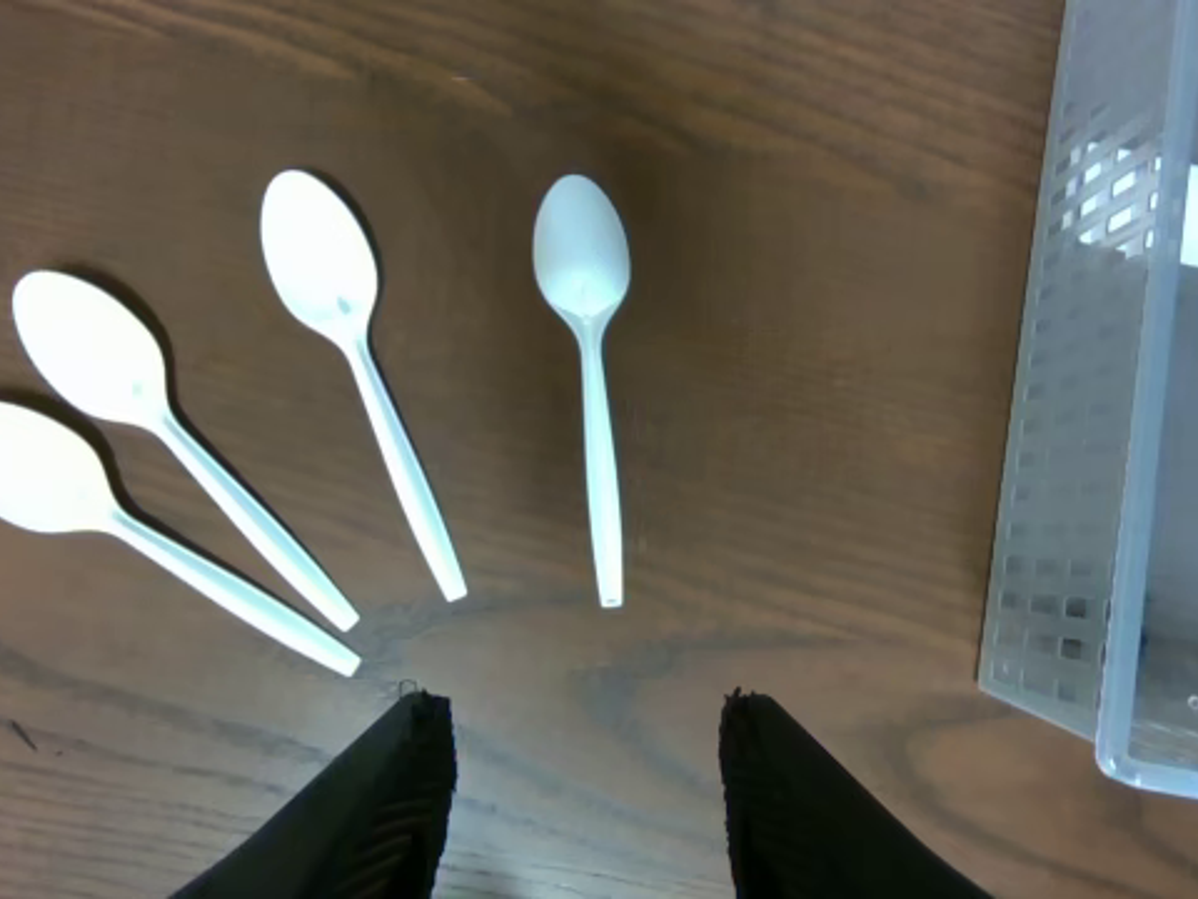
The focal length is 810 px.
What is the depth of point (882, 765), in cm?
30.8
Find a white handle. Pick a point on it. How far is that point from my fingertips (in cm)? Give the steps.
Where the fingertips would meet: pixel (570, 737), depth ≈ 9.5 cm
White handle: pixel (230, 590), depth ≈ 29.3 cm
Forward = object depth - fingertip depth = 29.3 - 9.5 = 19.8 cm
Right of the fingertips ≈ -12.5 cm
Down from the fingertips ≈ 1.7 cm
Distance = √(forward² + right² + down²) = √(19.8² + (-12.5)² + 1.7²) = 23.5 cm
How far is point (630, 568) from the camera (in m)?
0.308
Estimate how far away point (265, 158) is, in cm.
31.4
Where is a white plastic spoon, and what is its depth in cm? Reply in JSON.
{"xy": [313, 238], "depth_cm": 30.5}
